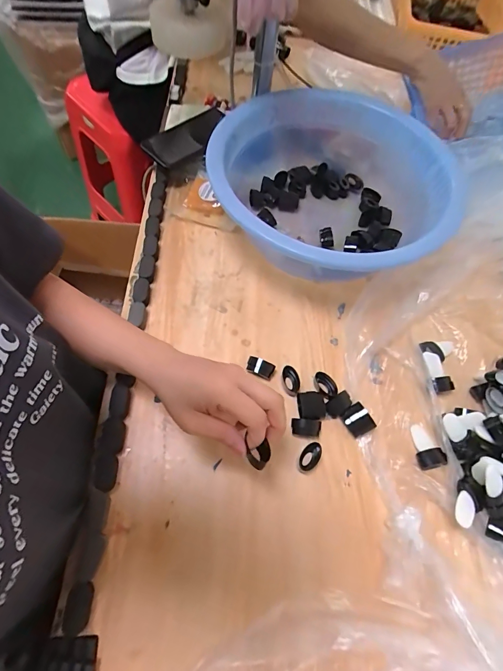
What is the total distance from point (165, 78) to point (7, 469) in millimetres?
840

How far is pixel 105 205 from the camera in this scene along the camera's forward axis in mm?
1301

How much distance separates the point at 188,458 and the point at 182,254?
0.291 m

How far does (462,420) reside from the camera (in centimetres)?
41.9

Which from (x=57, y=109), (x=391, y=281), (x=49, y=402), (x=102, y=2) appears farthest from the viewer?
(x=57, y=109)

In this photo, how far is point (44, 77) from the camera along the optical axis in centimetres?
131.0

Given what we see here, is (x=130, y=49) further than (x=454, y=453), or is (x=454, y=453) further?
(x=130, y=49)

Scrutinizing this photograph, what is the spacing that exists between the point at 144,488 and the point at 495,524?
1.179 feet

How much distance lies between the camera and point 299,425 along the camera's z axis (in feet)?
1.350

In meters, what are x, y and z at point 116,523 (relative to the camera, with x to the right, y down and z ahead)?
(-0.137, 0.190, 0.365)

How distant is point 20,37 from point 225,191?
1358 millimetres

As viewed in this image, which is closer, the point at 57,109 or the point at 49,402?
the point at 49,402

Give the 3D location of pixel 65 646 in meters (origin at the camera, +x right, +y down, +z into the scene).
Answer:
(-0.159, 0.266, 0.309)

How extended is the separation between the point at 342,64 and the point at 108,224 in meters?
0.686

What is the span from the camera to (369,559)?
1.178ft

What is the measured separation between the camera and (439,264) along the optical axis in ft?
1.766

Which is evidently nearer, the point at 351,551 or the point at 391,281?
the point at 351,551

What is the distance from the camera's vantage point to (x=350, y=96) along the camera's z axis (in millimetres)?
585

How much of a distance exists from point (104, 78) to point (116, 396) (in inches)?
33.82

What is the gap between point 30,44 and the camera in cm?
121.2

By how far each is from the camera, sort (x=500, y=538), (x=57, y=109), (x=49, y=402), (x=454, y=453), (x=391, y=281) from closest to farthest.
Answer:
(x=49, y=402) → (x=500, y=538) → (x=454, y=453) → (x=391, y=281) → (x=57, y=109)

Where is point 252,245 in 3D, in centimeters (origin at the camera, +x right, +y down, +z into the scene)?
(0.2, -13.9, 55.9)

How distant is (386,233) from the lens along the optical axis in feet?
1.904
